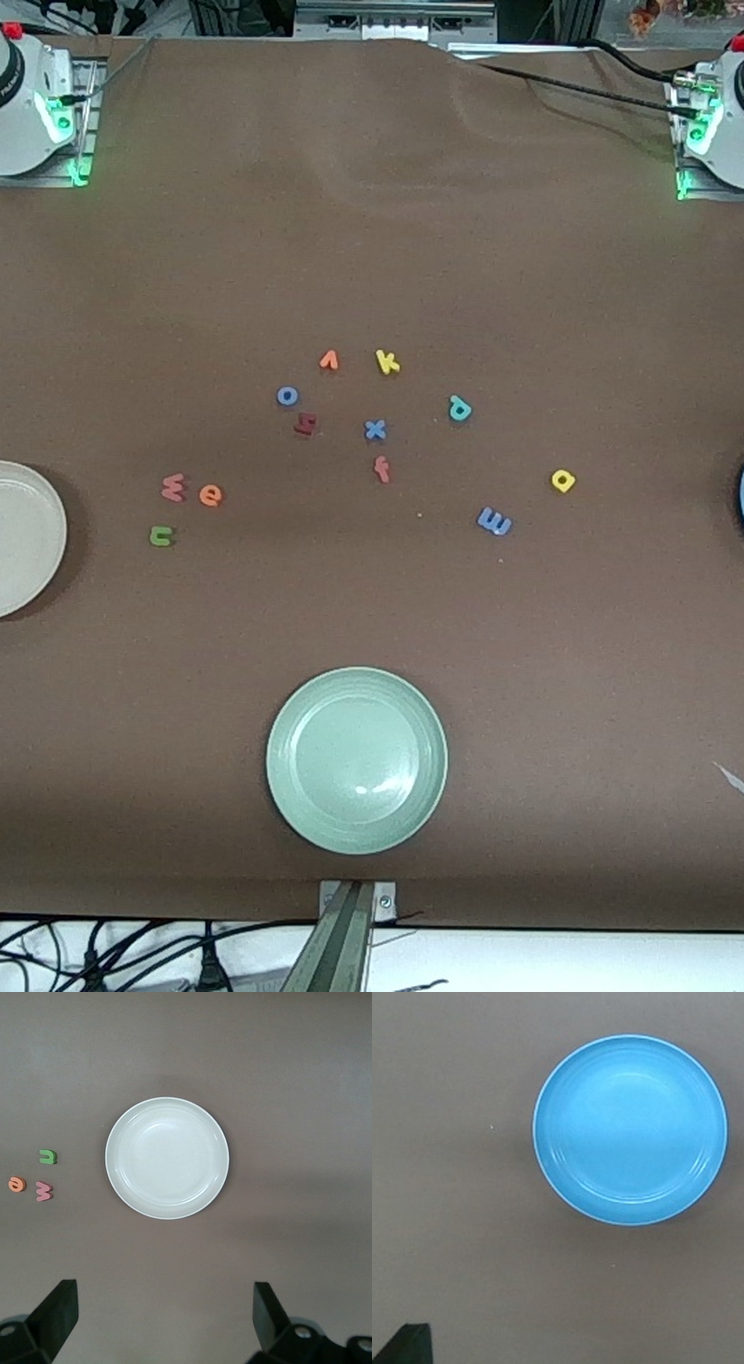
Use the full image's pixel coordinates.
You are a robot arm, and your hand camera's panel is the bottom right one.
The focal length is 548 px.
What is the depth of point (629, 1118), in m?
0.571
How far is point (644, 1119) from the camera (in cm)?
57.0
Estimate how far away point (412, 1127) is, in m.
0.589
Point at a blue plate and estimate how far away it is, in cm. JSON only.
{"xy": [631, 1130], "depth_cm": 57.2}
